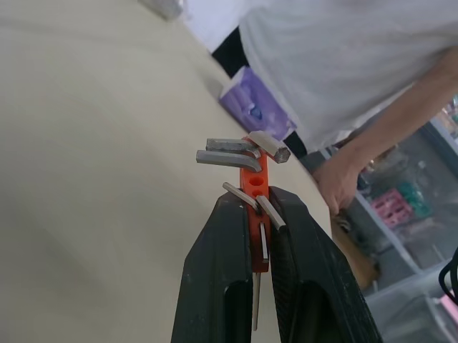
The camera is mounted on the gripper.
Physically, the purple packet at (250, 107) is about 150 millimetres in length.
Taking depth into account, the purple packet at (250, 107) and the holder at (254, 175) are 424 millimetres apart.
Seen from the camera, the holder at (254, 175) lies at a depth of 94 millimetres.
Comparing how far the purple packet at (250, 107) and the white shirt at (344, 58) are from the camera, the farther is the white shirt.
